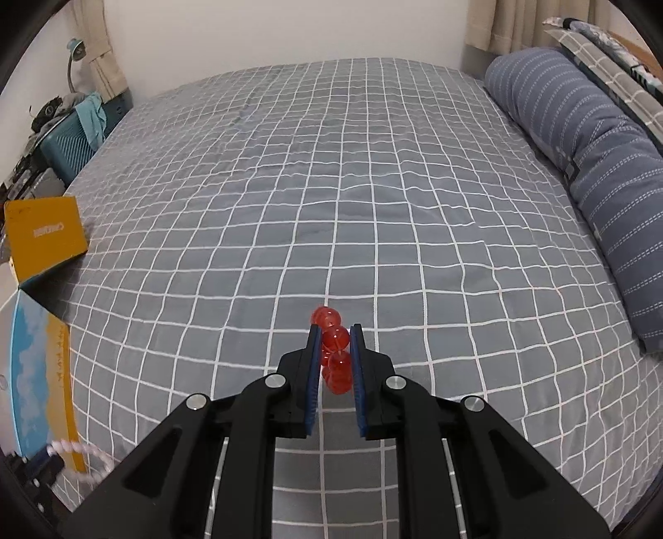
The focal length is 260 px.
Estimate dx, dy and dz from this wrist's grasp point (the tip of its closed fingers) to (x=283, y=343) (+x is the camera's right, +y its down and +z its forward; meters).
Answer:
(-0.052, 0.033, 0.100)

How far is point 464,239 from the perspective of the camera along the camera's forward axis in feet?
0.99

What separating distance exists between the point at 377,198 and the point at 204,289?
259 millimetres

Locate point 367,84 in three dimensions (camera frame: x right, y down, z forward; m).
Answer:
(0.084, -0.539, 0.594)

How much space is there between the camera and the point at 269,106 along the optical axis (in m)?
0.57

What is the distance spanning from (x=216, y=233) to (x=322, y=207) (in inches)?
5.97

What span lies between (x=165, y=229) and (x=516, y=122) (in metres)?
0.90

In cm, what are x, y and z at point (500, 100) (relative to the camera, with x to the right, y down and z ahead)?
(49.5, -51.8, 52.8)

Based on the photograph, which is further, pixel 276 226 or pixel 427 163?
pixel 427 163

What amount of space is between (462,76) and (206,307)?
1.02 meters

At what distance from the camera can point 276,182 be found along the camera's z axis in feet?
1.25

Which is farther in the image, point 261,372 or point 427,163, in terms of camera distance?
point 427,163

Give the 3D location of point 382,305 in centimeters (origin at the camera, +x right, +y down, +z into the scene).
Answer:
(4.4, 3.5, 25.1)

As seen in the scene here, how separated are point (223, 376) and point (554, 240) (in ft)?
1.59

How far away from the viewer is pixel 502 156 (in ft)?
1.43

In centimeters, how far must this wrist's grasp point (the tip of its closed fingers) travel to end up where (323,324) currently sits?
1.3

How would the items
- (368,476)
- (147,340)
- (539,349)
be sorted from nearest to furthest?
(368,476) → (539,349) → (147,340)

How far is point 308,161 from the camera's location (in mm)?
414

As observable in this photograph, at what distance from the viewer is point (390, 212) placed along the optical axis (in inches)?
13.18

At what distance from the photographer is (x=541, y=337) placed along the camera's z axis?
0.695ft

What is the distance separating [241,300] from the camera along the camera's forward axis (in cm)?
25.7

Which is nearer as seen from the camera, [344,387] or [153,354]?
[344,387]

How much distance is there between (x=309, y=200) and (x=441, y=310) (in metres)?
0.23

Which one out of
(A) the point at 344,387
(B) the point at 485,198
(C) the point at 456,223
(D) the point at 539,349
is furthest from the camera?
(B) the point at 485,198

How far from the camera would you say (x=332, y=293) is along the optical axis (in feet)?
0.85

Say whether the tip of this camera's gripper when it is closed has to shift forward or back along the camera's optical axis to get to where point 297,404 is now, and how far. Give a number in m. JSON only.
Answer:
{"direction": "back", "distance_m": 0.057}

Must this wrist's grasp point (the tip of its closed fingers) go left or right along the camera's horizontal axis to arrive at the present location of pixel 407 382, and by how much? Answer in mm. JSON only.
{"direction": "right", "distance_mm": 22}
